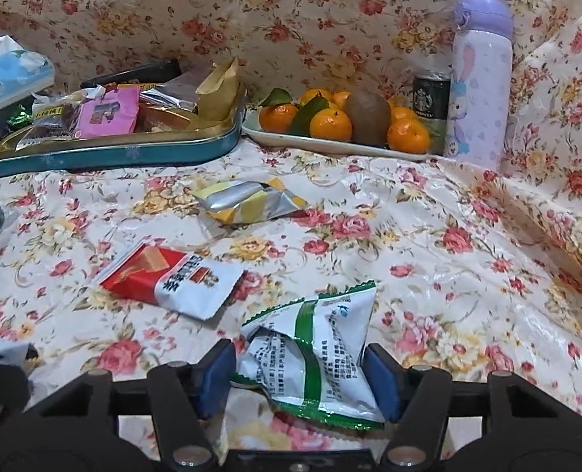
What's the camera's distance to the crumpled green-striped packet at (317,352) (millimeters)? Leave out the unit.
117
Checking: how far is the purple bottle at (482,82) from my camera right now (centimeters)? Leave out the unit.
29.6
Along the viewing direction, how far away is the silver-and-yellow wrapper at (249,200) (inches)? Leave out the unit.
9.4
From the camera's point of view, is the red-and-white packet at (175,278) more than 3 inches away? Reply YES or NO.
YES
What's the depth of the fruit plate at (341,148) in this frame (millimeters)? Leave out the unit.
330
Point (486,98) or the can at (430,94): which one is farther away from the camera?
can at (430,94)
